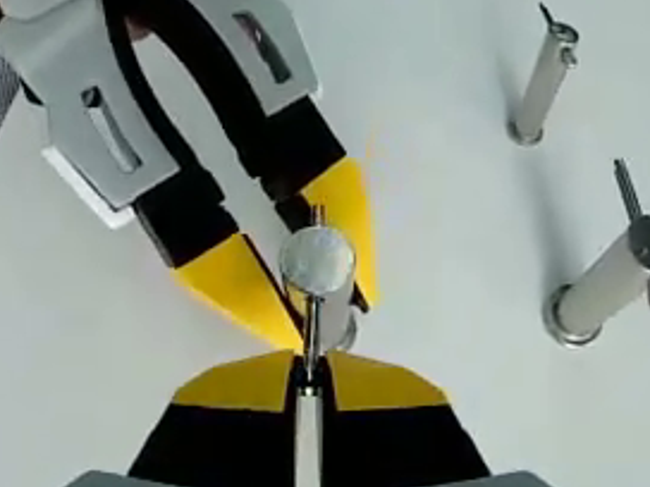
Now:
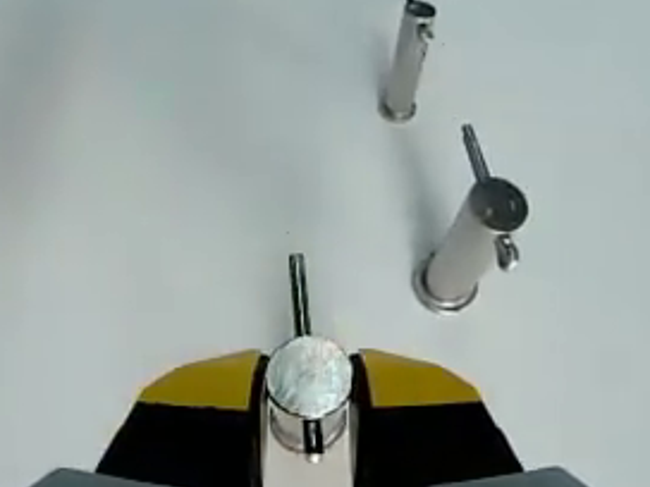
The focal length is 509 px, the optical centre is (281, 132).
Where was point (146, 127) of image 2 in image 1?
hidden
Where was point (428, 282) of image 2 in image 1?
[560, 315]
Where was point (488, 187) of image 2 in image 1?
[643, 225]
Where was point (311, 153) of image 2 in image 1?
[442, 174]
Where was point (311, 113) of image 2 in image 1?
[440, 131]
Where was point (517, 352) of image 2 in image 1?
[632, 385]
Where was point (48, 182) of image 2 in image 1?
hidden
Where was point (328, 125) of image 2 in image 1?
[457, 145]
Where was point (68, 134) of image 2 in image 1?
hidden
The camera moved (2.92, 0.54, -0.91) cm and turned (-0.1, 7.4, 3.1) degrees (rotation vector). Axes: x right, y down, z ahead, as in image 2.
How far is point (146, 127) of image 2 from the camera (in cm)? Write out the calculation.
In image 1: hidden, so can't triangulate
Depth by eye ≈ 24.0 cm
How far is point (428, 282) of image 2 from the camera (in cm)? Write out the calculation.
In image 1: (560, 315)
Lens distortion: too large to triangulate
Depth by eye ≈ 18.0 cm
